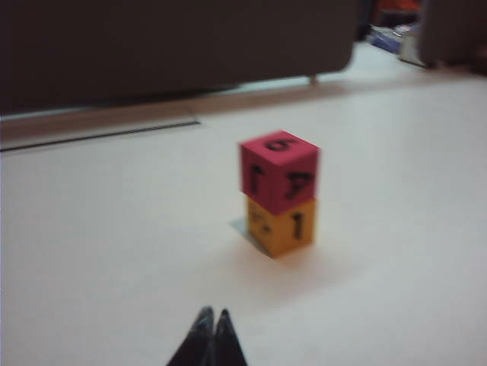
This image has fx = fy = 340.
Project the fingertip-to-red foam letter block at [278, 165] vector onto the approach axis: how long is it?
0.181 metres

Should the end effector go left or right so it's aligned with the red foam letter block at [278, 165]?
right

